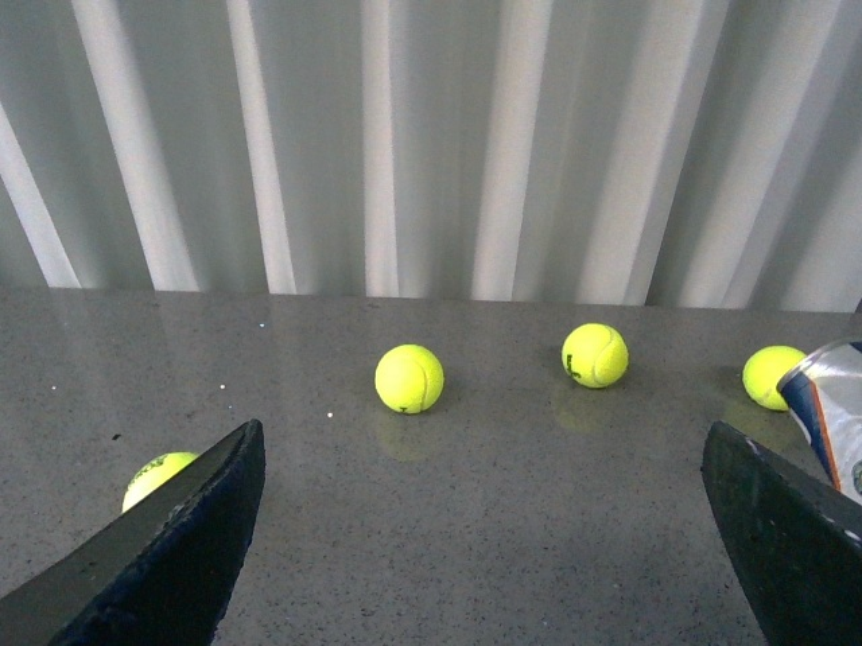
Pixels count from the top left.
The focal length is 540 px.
> The tennis ball located at column 408, row 377 is on the left or the right of the end effector?
left
> What is the forward (approach-axis) distance from the jaw tips to the tennis ball located at column 408, row 377 in millimetres? Just the number.
336
